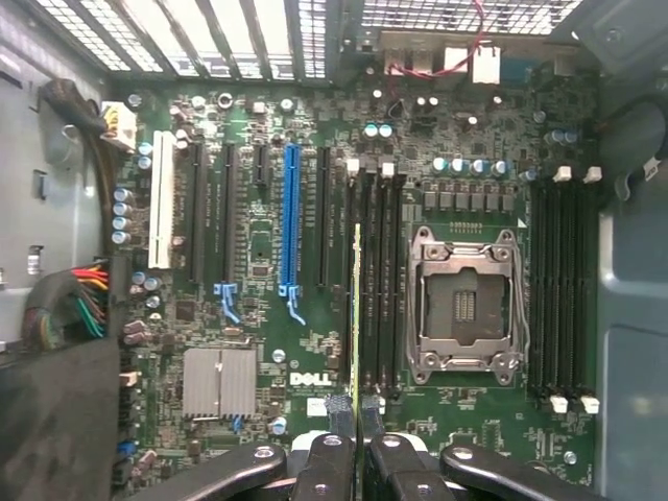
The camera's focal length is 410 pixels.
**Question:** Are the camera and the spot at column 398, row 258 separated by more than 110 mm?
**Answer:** yes

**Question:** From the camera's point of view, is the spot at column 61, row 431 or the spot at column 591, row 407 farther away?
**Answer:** the spot at column 591, row 407

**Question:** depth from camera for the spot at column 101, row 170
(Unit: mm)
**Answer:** approx. 258 mm

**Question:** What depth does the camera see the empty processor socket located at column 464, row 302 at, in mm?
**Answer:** approx. 271 mm

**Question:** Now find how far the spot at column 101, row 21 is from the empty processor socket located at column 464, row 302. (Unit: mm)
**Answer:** approx. 261 mm

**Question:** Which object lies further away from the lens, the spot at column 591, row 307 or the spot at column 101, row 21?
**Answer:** the spot at column 591, row 307

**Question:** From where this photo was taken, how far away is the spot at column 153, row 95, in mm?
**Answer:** approx. 271 mm

